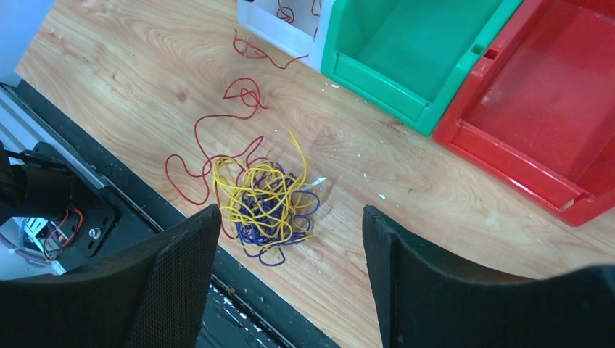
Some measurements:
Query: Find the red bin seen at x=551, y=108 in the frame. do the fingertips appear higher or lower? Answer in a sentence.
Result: The fingertips are lower in the frame.
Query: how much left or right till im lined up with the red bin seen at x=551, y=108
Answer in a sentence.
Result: The sideways correction needed to align the end effector with the red bin seen at x=551, y=108 is 21.4 cm right.
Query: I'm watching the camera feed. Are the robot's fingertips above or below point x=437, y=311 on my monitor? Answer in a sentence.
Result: In the image, the robot's fingertips are above point x=437, y=311.
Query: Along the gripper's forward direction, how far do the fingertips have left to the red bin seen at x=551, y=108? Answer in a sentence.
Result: Along where the gripper points, the separation between its tips and the red bin seen at x=551, y=108 is 13.0 cm.
